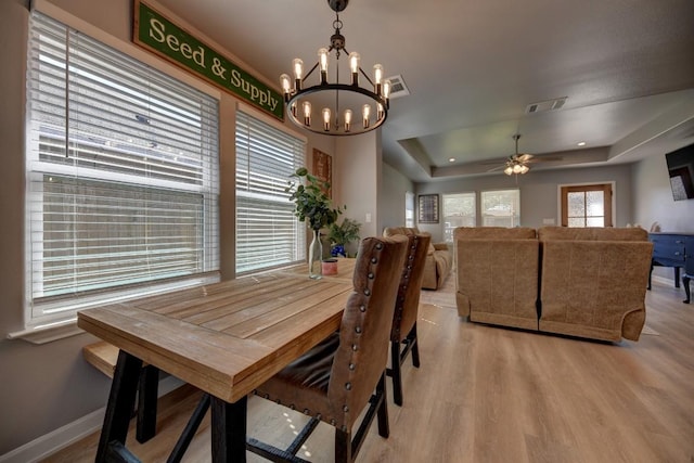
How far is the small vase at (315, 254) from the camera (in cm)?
168.6
